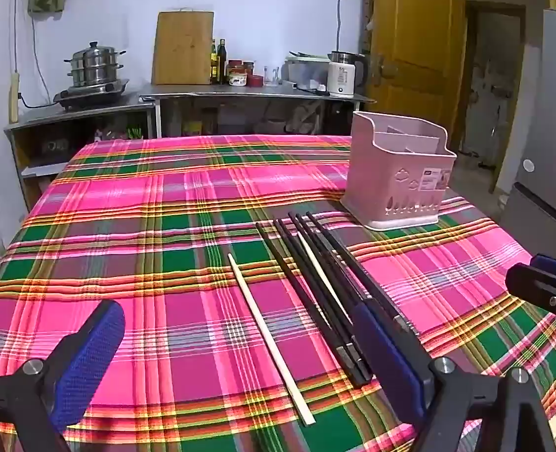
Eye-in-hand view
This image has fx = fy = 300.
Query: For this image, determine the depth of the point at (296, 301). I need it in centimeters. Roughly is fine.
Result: approx. 28cm
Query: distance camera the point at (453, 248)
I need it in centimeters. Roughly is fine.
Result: approx. 38cm
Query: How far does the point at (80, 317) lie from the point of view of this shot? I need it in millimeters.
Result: approx. 222mm
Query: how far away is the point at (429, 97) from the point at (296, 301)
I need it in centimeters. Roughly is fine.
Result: approx. 197cm
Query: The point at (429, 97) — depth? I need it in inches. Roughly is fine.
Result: approx. 67in
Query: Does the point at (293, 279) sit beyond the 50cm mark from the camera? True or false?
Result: false
